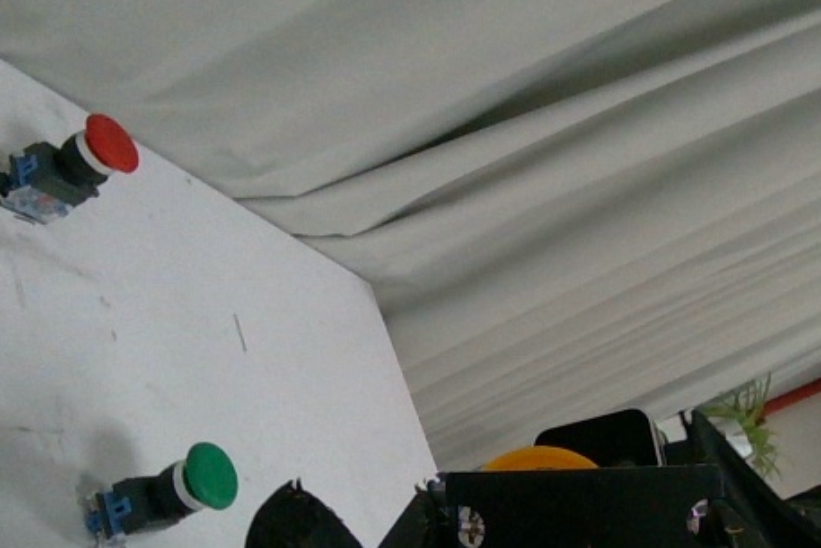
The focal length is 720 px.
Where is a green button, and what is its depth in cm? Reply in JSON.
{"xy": [212, 478], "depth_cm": 38.3}
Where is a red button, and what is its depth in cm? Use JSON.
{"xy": [108, 137], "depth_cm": 42.7}
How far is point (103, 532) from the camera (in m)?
0.38
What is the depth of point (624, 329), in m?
1.37
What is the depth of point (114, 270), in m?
0.49
